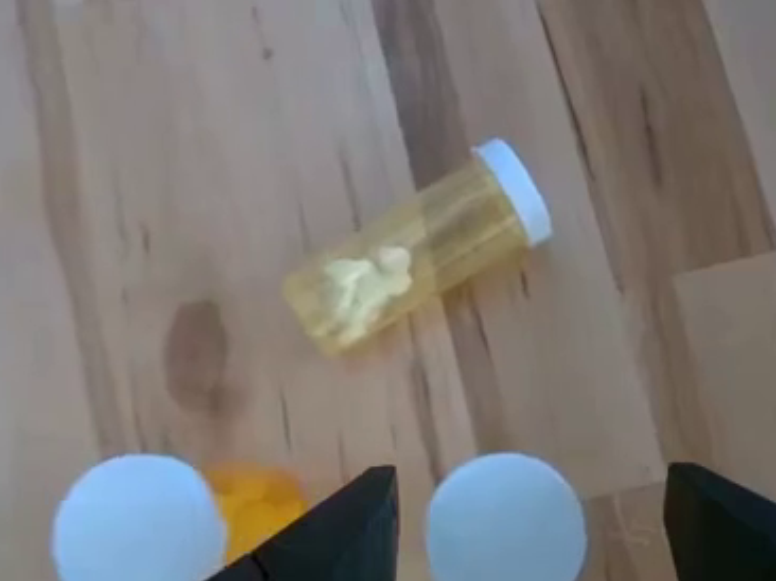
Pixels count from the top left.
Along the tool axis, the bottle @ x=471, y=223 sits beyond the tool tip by 8 centimetres.
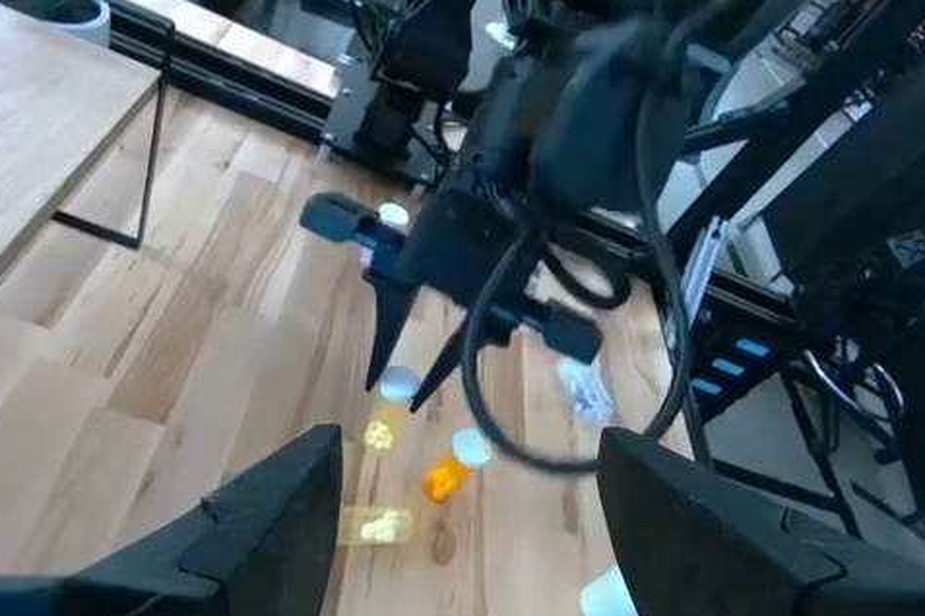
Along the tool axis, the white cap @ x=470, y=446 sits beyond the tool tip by 27 centimetres.
